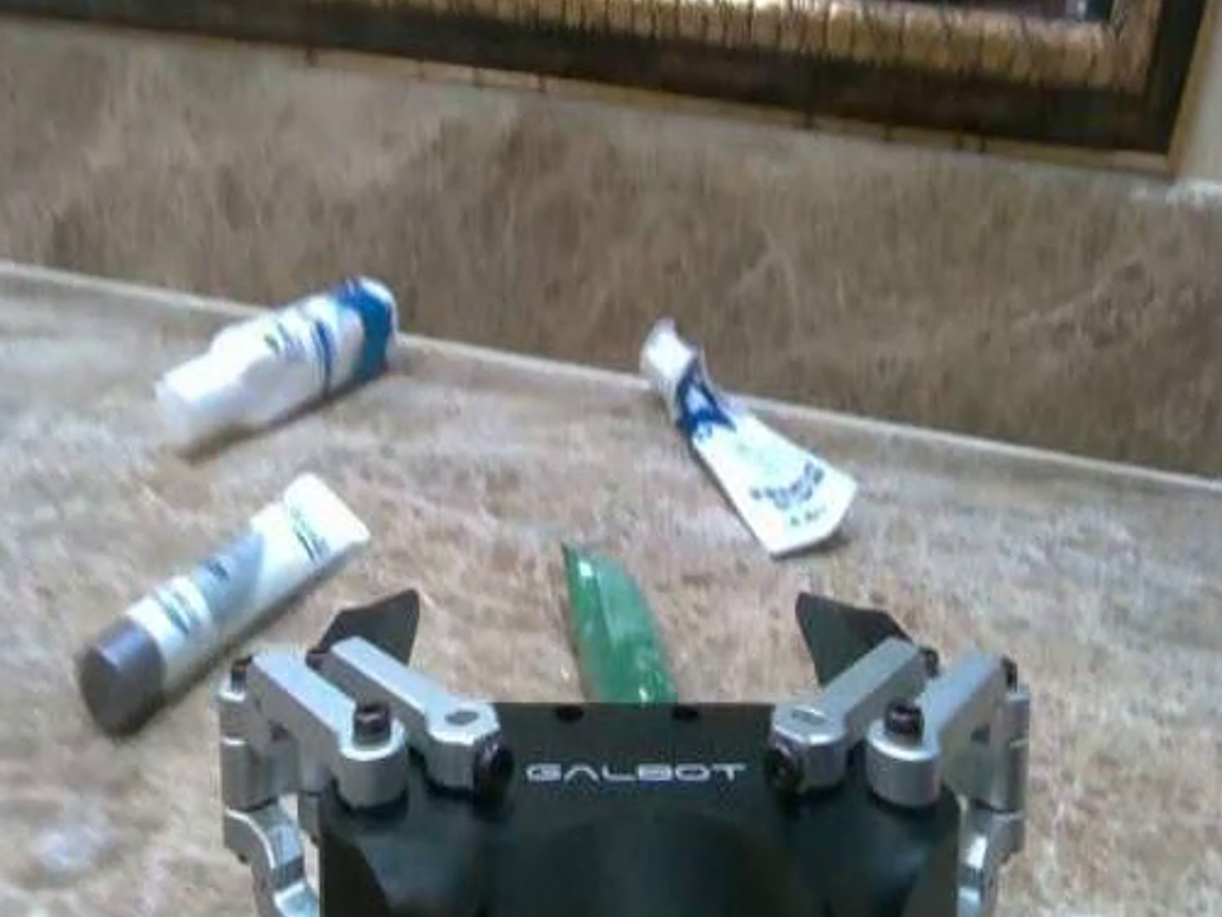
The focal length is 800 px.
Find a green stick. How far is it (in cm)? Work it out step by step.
Location: (611, 625)
Endpoints: (568, 635), (651, 615)
Span in the image = √((651 - 568)² + (635 - 615)²) = 85 px
Physical span ≈ 2.9 cm
Distance = focal length × physical span / span in the image = 800 × 2.9 / 85 = 27.3 cm
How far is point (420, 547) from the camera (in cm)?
32.9
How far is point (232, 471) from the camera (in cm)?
36.4
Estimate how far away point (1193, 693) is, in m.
0.298
